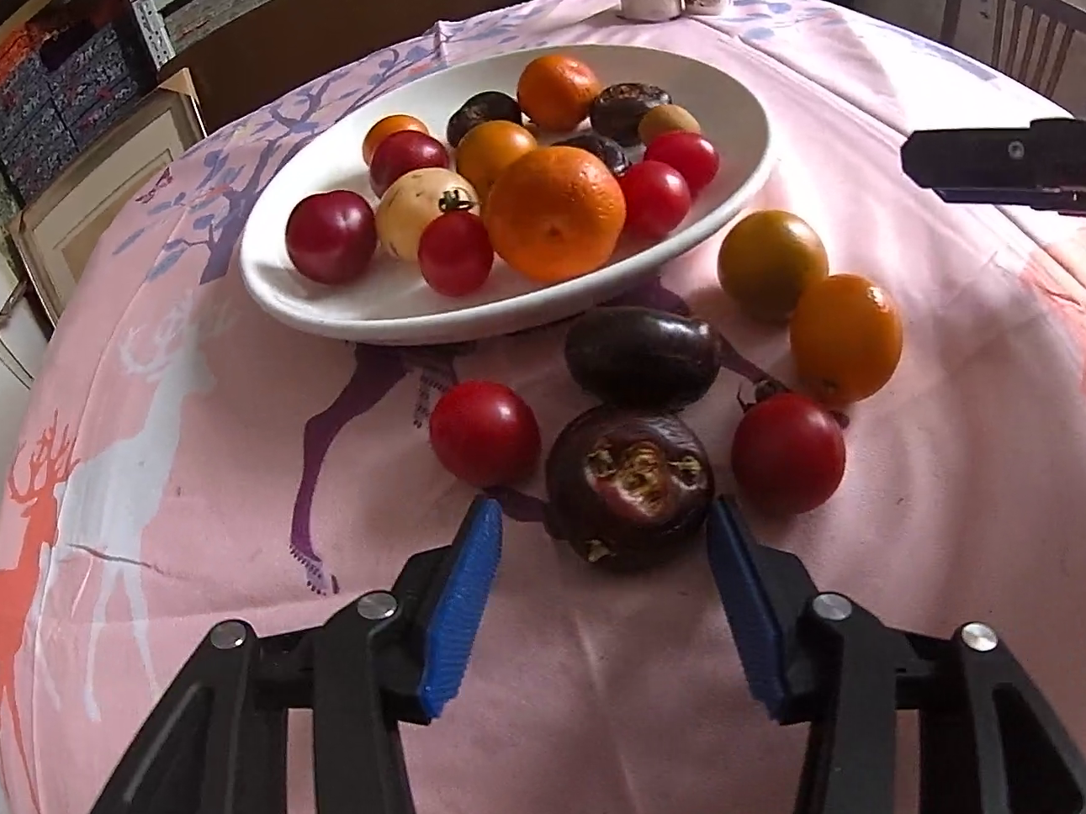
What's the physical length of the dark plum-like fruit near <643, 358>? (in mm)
About 41 mm.

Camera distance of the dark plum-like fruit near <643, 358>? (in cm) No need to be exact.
Roughly 13 cm.

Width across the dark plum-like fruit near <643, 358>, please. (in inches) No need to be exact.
Just about 1 in.

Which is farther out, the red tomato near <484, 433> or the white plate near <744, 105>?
It's the white plate.

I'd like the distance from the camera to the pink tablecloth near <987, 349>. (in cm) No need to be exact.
Roughly 15 cm from the viewpoint.

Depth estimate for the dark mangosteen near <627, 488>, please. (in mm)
Its depth is about 115 mm.

